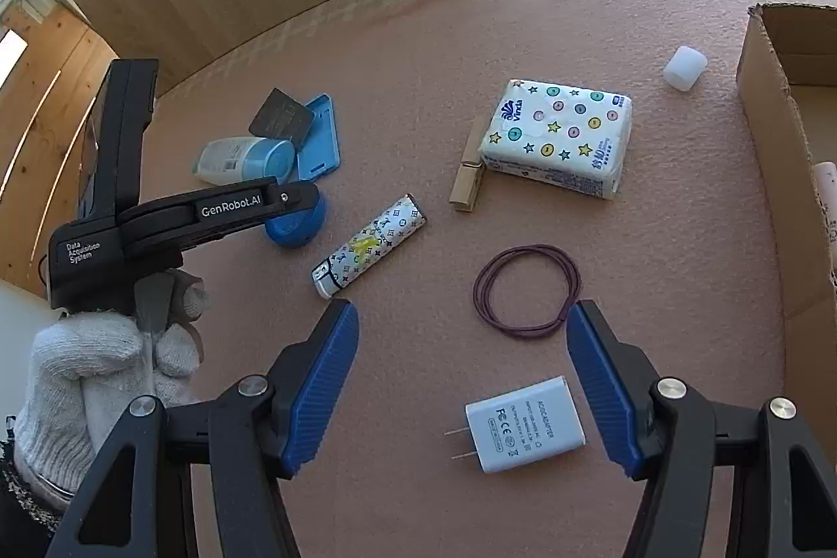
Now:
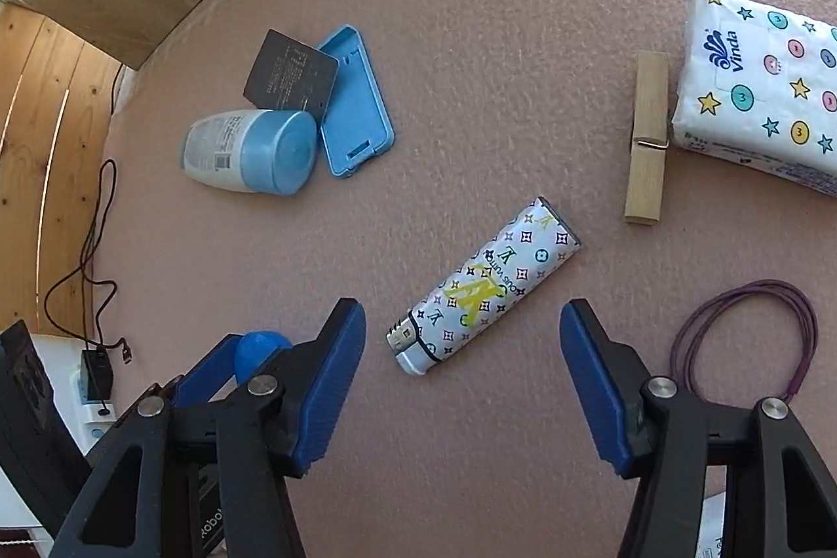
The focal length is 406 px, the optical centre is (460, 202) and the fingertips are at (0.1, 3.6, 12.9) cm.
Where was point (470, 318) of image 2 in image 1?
[360, 258]
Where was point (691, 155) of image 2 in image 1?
[499, 174]
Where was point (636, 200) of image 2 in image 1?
[455, 194]
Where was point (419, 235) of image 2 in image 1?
[342, 218]
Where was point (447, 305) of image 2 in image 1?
[348, 251]
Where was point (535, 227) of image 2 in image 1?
[402, 207]
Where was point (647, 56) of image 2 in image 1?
[479, 119]
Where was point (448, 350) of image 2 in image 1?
[345, 279]
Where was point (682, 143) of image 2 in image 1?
[487, 164]
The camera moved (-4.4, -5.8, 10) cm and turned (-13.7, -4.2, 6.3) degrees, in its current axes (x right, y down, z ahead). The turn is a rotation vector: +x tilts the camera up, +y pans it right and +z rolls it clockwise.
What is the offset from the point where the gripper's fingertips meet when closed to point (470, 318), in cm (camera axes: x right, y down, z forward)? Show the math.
Same point in image 1: (360, 258)
Lens distortion: small
Corrected for the turn = (360, 258) rotated by (13.7, 4.2, -6.3) degrees = (393, 169)
Disparity in y = 169 - 318 = -149 px
Pixels from centre = 169 - 202 = -33 px
Depth = (focal length * move down - pixels from centre * move ahead) / disparity = (406 * (-5.8) - (-33) * 10) / (-149) = (-2354.8 - (-330)) / (-149) = -2024.8 / (-149) = 13.6 cm
Right of the camera = (x - centre x) * depth / focal length = (470 - 460) * 13.6 / 406 = 0.3 cm
Down from the camera = (y - centre y) * depth / focal length = (318 - 202) * 13.6 / 406 = 3.9 cm
Offset = (right, down, depth) - fingertips = (0.3, 3.9, 13.6) - (0.1, 3.6, 12.9) = (0.2, 0.3, 0.7) cm
Is that point where the fingertips would close? maybe
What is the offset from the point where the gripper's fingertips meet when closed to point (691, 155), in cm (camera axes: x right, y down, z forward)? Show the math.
Same point in image 1: (499, 174)
Lens distortion: too large to triangulate
Depth ≈ 12.1 cm
Right of the camera ≈ 7.8 cm
Down from the camera ≈ -1.6 cm
Offset = (right, down, depth) - fingertips = (7.8, -1.6, 12.1) - (0.1, 3.6, 12.9) = (7.7, -5.2, -0.8) cm
Is that point where the fingertips would close? no
